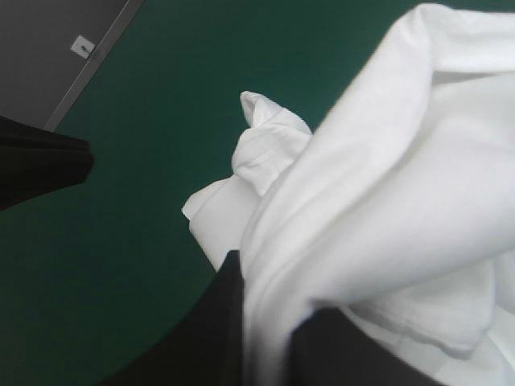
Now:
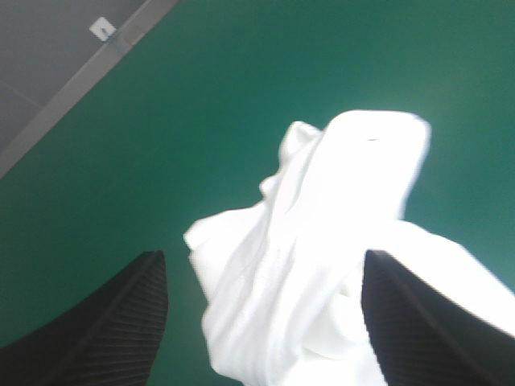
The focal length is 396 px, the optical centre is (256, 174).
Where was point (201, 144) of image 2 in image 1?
[185, 128]
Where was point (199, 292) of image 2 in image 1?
[202, 254]
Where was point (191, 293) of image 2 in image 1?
[195, 256]
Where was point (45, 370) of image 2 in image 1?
on the gripper
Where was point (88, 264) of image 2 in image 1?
[102, 252]
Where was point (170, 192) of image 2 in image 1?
[164, 175]
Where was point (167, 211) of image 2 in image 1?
[164, 193]
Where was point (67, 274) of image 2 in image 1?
[85, 265]
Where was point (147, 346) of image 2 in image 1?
on the gripper
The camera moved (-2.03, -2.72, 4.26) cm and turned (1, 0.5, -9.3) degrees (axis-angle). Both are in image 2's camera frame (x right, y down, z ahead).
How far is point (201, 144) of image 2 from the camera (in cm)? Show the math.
Same point in image 1: (185, 128)
Lens distortion: small
With the camera's turn undone = (185, 128) rotated by (-1, -0.5, 9.3) degrees = (189, 124)
Parallax in y = 124 - 144 = -20 px
Pixels from centre = 124 - 174 = -50 px
Depth = (focal length * move down - pixels from centre * move ahead) / parallax = (396 * (-2.72) - (-50) * 4.26) / (-20) = (-1077.12 - (-213)) / (-20) = -864.12 / (-20) = 43.2 cm
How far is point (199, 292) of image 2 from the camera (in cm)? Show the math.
Same point in image 1: (202, 254)
Lens distortion: small
With the camera's turn undone = (202, 254) rotated by (-1, -0.5, 9.3) degrees = (185, 251)
Parallax in y = 251 - 292 = -41 px
Pixels from centre = 251 - 174 = 77 px
Depth = (focal length * move down - pixels from centre * move ahead) / parallax = (396 * (-2.72) - 77 * 4.26) / (-41) = (-1077.12 - 328.02) / (-41) = -1405.14 / (-41) = 34.3 cm
